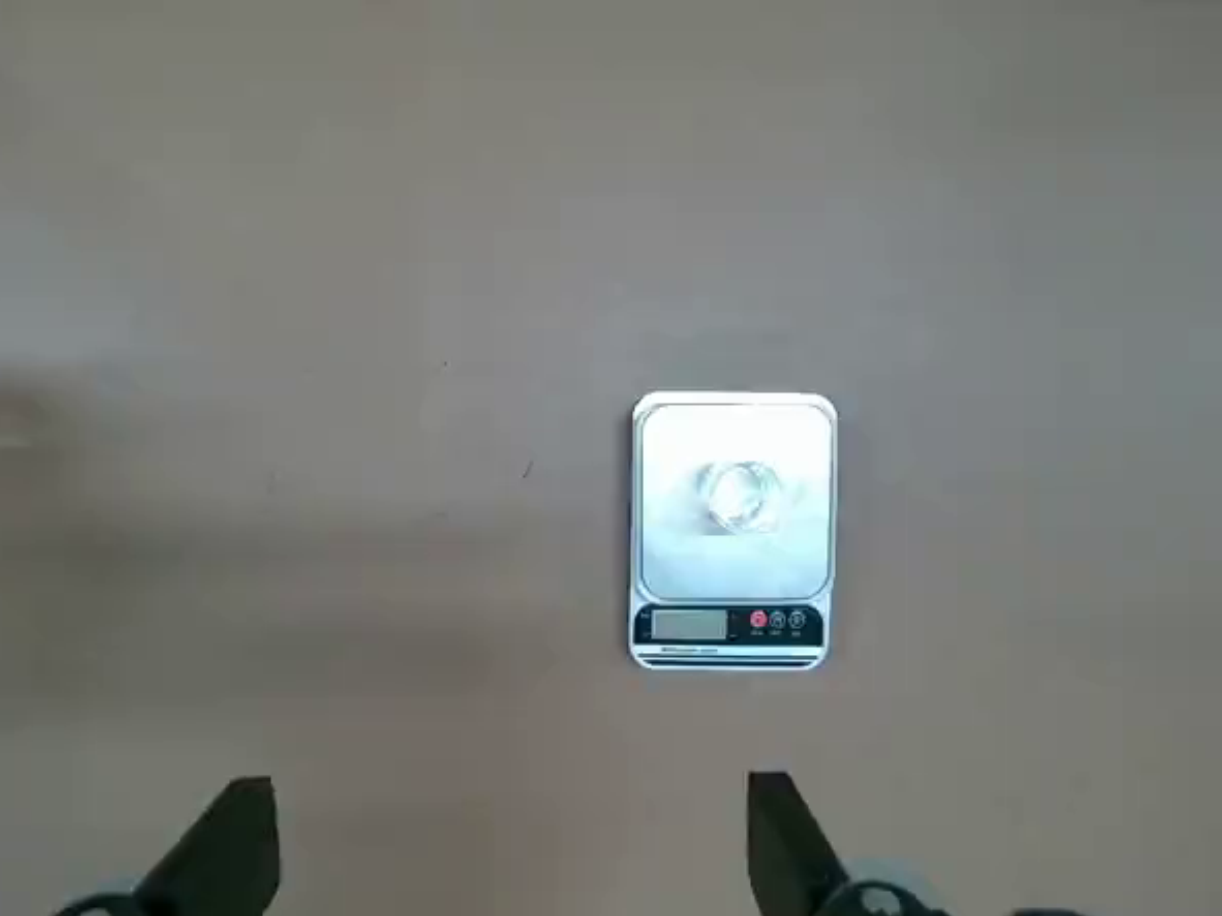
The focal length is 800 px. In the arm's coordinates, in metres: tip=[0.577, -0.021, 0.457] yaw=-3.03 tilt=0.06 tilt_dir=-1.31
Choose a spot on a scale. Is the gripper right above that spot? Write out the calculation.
Scale: at (732, 503)
Spot straight below the gripper: (559, 536)
Gap right in the image ~ 0.123 m
Gap up in the image ~ 0.026 m
Image right, in the arm's axes = (cos(yaw), sin(yaw)) = (cos(-3.03), sin(-3.03)) = (-0.994, -0.111)
Image up, in the arm's axes = (-sin(yaw), cos(yaw)) = (0.111, -0.994)
Move = gap right * image right + gap up * image up = 0.123 * (-0.994, -0.111) + 0.026 * (0.111, -0.994) = (-0.119, -0.039) m
New position = tip + move = (0.577, -0.021) + (-0.119, -0.039) = (0.458, -0.060) m
Length of the move = sqrt((-0.119)**2 + (-0.039)**2) = 0.125 m
Lined up (within 0.02 m)? 0.125 >= 0.02, so no
